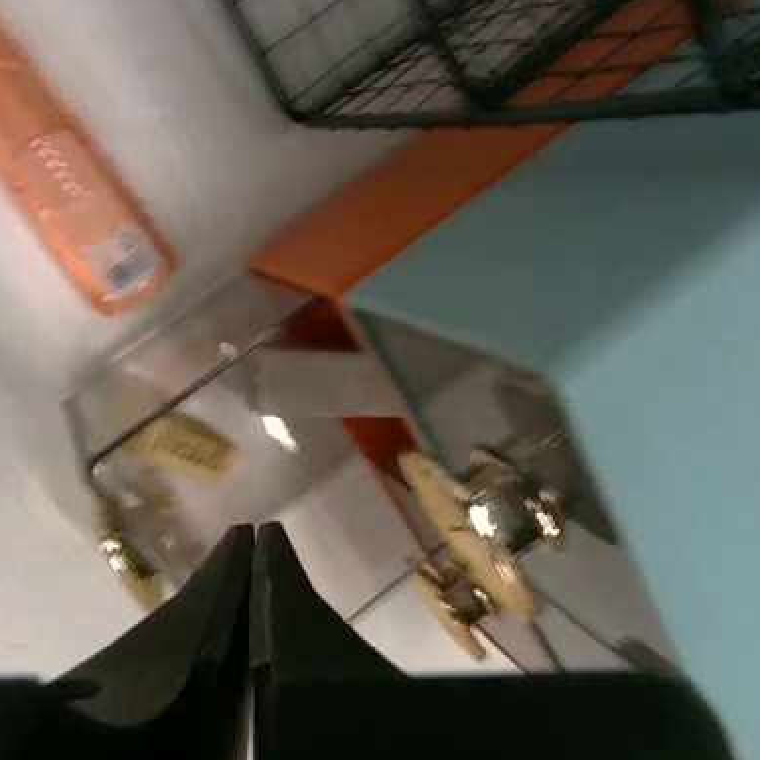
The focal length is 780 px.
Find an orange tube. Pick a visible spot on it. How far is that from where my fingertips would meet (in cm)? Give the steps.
Where the fingertips would meet: at (256, 541), depth ≈ 14.9 cm
Orange tube: at (72, 196), depth ≈ 19.9 cm
Ahead = object depth - fingertip depth = 19.9 - 14.9 = 5.0 cm
Right of the fingertips ≈ -4.9 cm
Down from the fingertips ≈ -8.2 cm
Distance = √(ahead² + right² + down²) = √(5.0² + (-4.9)² + (-8.2)²) = 10.8 cm
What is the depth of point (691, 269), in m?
0.103
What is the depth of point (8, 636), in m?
0.243
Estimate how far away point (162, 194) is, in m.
0.219
